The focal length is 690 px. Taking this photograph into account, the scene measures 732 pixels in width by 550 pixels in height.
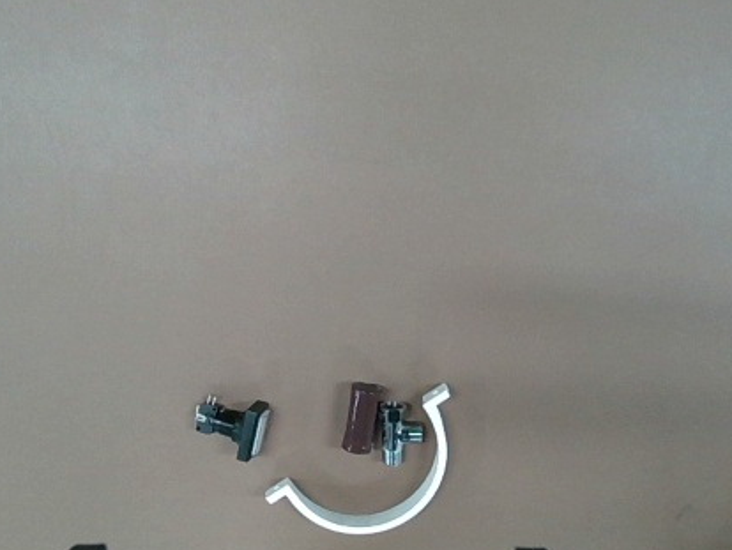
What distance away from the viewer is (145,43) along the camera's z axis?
0.598 m

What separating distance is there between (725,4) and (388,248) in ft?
1.154

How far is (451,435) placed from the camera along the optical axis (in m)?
0.645

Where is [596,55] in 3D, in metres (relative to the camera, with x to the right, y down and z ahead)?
(0.197, -0.187, 0.604)

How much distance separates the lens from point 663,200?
62.0cm

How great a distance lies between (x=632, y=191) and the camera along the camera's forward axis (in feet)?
2.029

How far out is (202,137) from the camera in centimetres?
60.8

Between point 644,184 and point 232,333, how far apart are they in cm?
39.4

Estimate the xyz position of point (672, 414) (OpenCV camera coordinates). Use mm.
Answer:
(291, 133, 645)

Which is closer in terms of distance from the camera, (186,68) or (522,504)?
(186,68)

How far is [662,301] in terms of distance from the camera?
63.1cm

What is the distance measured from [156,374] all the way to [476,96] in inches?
15.08

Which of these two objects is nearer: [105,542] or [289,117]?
[289,117]

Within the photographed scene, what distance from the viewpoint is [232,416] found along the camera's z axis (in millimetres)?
629

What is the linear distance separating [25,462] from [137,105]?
355 millimetres

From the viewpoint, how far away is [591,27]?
0.601 m

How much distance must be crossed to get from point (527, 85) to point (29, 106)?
0.434m

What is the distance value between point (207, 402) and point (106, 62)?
31.2 centimetres

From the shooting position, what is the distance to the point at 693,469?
2.141ft

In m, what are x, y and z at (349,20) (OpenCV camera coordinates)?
(-0.015, -0.215, 0.598)

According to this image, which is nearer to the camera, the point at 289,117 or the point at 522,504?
the point at 289,117
